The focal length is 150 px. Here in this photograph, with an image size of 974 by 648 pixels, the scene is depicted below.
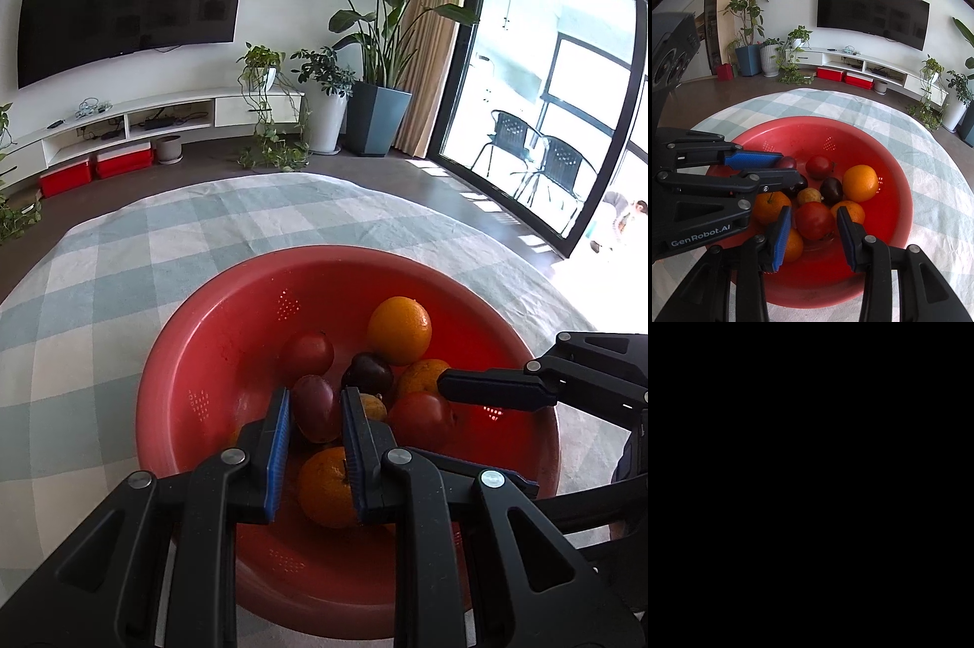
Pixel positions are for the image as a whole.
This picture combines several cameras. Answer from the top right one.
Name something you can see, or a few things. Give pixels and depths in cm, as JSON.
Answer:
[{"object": "red colander bowl", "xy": [894, 213], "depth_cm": 11.3}, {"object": "red tomato", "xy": [814, 219], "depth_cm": 11.4}]

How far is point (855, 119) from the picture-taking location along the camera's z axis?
0.971 ft

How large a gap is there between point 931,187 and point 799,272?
0.23 m

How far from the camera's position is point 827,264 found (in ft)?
0.36

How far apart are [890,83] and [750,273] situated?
217.0 cm

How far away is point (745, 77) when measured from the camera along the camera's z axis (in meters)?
2.02

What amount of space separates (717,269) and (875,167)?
6.48 inches

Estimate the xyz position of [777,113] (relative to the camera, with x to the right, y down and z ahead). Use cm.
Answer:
(-7.2, -9.9, 29.8)

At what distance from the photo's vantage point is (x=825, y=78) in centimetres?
182.0

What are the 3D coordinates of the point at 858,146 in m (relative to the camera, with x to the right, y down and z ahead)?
(0.053, -0.017, 0.173)

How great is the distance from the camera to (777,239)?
2.99 inches

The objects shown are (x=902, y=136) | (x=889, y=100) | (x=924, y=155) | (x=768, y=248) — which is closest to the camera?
(x=768, y=248)

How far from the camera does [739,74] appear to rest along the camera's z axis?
216.0cm

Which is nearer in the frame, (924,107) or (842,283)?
(842,283)

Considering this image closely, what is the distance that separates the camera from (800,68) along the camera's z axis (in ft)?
6.24

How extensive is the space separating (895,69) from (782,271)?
1.86 meters

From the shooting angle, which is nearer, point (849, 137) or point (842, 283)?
point (842, 283)

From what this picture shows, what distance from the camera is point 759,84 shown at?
1.76m
